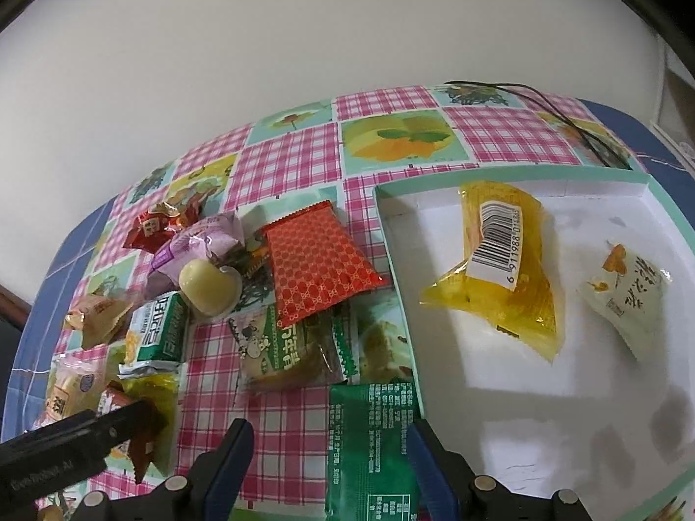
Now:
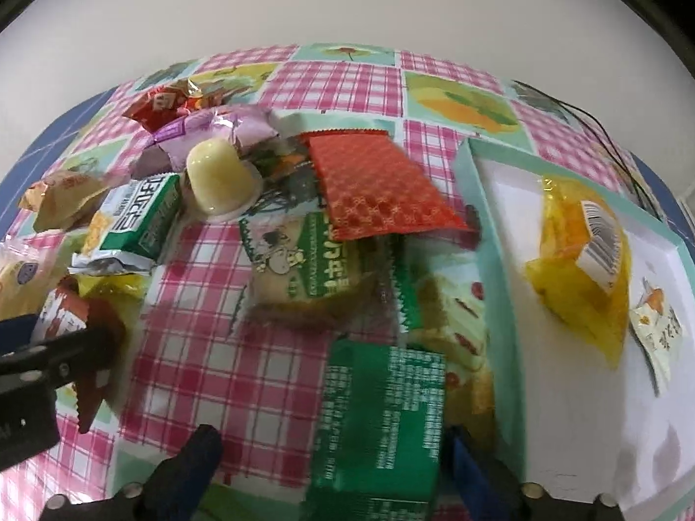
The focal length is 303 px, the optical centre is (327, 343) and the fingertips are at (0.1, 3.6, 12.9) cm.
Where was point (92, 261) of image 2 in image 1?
[134, 369]
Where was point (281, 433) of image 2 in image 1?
[281, 467]
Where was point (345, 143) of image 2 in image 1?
[292, 229]
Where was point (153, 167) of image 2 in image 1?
[159, 286]
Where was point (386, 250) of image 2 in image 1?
[328, 317]
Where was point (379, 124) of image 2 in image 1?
[323, 193]
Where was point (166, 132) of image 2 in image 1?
[159, 259]
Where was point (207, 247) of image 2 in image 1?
[213, 343]
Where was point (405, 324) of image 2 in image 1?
[345, 373]
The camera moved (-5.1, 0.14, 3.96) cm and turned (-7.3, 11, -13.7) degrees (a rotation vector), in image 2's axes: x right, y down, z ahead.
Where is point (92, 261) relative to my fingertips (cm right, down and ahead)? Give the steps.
In image 1: (134, 369)
Lens distortion: too large to triangulate
Depth by eye ~ 11.9 cm
Right of the camera ~ -12.3 cm
Down from the camera ~ -4.3 cm
From the fingertips = (right, down, depth) - fingertips = (-12.3, -4.3, 11.9) - (0.1, 3.6, 12.9) = (-12.4, -7.9, -1.0) cm
Would the fingertips close on that exact spot? no
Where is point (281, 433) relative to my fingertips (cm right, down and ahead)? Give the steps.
In image 1: (281, 467)
Lens distortion: small
Corrected for the turn = (281, 467) rotated by (7.3, -11, 13.7) degrees = (198, 408)
Shift in x = 198 - 281 = -83 px
Pixels from centre = 198 - 327 = -129 px
Depth = (focal length * move right - pixels from centre * move ahead) / shift = (303 * (-5.1) - (-129) * 3.96) / (-83) = (-1545.3 - (-510.84)) / (-83) = -1034.46 / (-83) = 12.5 cm
Right of the camera ~ -2.0 cm
Down from the camera ~ 3.9 cm
From the fingertips = (right, down, depth) - fingertips = (-2.0, 3.9, 12.5) - (0.1, 3.6, 12.9) = (-2.1, 0.3, -0.4) cm
Would the fingertips close on that exact spot? maybe
